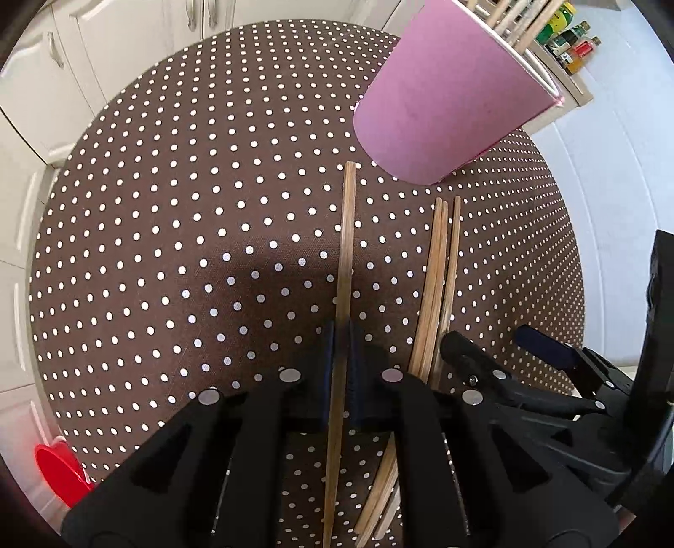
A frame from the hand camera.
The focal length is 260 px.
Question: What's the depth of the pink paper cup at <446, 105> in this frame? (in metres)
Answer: 0.098

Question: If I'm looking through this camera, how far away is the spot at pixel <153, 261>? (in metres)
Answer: 0.099

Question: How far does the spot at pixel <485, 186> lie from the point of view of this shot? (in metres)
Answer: 0.184

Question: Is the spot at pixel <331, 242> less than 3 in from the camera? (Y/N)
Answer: N.

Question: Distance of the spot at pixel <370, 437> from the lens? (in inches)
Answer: 4.5

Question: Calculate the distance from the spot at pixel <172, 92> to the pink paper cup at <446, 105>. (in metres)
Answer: 0.162

